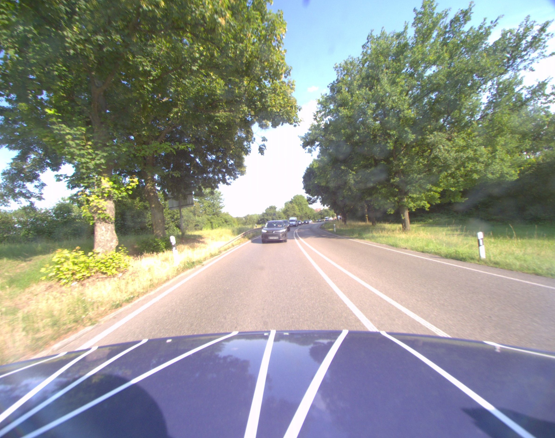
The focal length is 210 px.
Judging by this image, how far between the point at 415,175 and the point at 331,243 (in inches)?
270

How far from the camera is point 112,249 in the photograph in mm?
5825

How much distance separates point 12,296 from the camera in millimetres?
5074

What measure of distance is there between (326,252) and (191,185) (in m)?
10.6

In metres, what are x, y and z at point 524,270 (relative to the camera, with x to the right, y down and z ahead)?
(6.98, 1.48, 6.15)

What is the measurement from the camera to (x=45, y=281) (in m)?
5.83

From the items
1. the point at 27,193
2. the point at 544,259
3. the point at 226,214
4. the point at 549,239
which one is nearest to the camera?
the point at 544,259

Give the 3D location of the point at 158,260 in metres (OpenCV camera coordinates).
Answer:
(-4.57, 1.60, 8.03)

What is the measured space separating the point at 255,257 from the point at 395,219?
4517 centimetres

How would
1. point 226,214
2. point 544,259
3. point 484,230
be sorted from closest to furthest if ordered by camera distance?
point 544,259
point 484,230
point 226,214

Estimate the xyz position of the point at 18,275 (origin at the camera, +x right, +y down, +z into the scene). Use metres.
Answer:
(-7.99, 1.75, 6.36)

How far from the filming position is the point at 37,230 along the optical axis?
15.3 metres

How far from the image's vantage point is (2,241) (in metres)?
13.8

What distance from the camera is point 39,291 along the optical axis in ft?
17.7

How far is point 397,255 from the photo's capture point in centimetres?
940

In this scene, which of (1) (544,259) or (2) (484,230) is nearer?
(1) (544,259)

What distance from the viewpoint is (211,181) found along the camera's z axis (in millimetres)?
10984

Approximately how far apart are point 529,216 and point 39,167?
1618 inches

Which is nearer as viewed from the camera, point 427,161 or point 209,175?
point 209,175

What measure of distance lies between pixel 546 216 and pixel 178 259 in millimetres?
35271

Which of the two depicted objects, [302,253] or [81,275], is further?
[302,253]

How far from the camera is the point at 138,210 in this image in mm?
23167

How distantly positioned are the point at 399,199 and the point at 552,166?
22.6 meters
